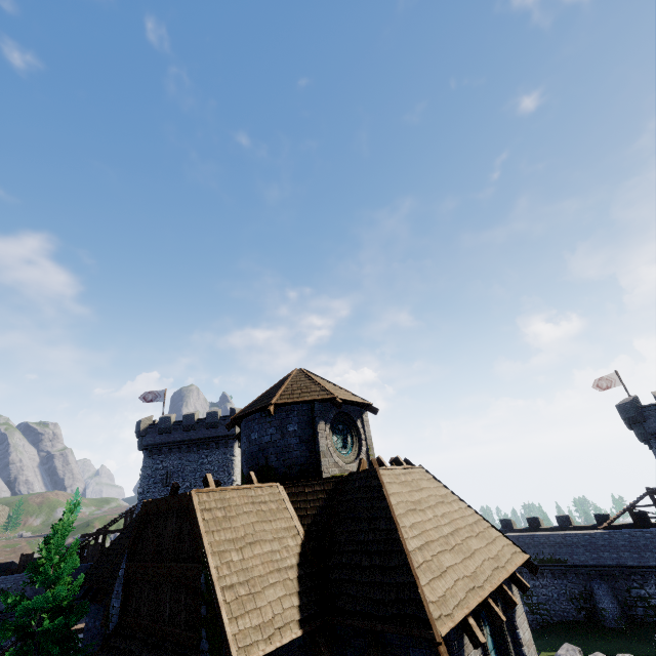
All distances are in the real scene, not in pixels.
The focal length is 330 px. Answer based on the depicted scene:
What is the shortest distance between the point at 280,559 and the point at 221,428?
30316 millimetres

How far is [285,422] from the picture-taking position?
1230 cm

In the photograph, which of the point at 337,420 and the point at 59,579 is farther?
the point at 59,579

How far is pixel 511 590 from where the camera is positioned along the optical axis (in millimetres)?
9891

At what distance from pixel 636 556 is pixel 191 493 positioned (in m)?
39.7

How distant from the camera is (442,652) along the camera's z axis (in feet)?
20.0

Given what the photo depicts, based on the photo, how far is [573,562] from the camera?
31219 mm

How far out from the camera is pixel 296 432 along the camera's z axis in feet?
39.7

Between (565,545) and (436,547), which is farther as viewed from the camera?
(565,545)

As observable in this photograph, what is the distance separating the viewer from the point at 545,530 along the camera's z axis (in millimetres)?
36250

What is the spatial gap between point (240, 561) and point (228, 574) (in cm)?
46

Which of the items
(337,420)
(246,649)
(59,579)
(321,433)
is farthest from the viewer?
(59,579)

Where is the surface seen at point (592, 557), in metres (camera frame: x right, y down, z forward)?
(24.60, 21.27, 30.45)

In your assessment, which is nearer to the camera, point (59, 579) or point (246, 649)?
point (246, 649)

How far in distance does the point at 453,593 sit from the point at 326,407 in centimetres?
690

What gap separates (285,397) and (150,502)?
5371 mm

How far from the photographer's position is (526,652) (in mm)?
9086

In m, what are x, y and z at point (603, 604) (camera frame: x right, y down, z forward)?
(24.19, 24.28, 28.83)

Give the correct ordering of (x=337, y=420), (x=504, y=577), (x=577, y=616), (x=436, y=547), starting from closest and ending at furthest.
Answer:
(x=436, y=547), (x=504, y=577), (x=337, y=420), (x=577, y=616)

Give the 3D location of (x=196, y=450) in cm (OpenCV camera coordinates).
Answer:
(-1438, 1337, 3581)

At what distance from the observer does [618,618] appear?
2792 cm

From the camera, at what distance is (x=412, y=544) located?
320 inches

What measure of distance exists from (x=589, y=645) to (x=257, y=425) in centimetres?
3398
